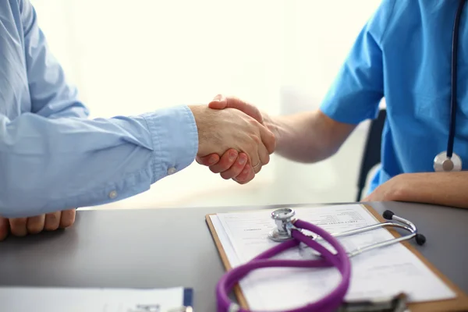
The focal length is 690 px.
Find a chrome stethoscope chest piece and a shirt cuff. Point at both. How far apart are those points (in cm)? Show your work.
Chrome stethoscope chest piece: pixel (282, 225), depth ≈ 89.4 cm
Shirt cuff: pixel (171, 140), depth ≈ 95.2 cm
Offset across the image ≈ 18.5 cm
Depth offset = 95.2 − 89.4 = 5.8 cm
Total distance = √(offset across the image² + depth offset²) = √(18.5² + 5.8²) = 19.4 cm
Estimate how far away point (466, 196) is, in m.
1.023
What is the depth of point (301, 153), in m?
1.359
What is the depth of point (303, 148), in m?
1.351
